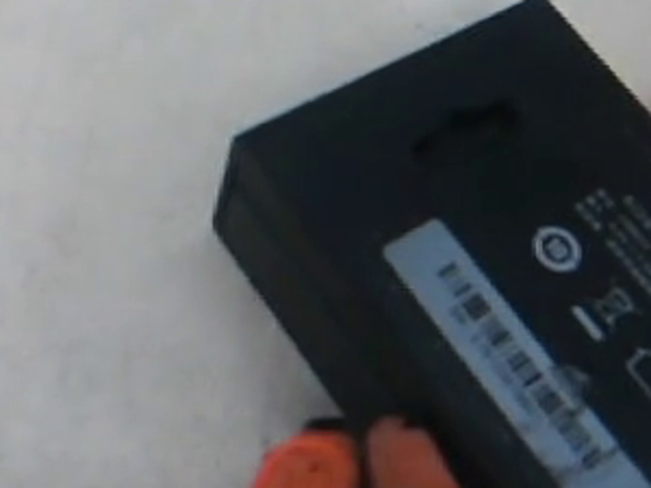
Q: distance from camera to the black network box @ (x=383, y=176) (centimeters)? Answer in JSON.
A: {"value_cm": 11.9}
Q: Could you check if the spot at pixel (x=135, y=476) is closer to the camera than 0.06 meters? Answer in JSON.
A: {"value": false}
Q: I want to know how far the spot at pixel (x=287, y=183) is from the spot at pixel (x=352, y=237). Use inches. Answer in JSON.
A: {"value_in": 0.4}
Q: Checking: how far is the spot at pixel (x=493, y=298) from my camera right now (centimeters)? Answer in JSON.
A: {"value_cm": 11.5}
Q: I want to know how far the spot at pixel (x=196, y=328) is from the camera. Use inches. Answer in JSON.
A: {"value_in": 5.2}
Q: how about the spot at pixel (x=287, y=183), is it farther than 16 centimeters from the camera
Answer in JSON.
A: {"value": false}
